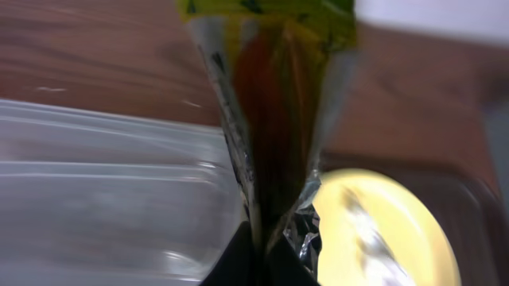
how far from the yellow plate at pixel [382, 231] are the gripper tips right now
No need to be exact.
about 241mm

How far is the tub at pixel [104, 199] from my fingertips? No need to be exact.
about 229mm

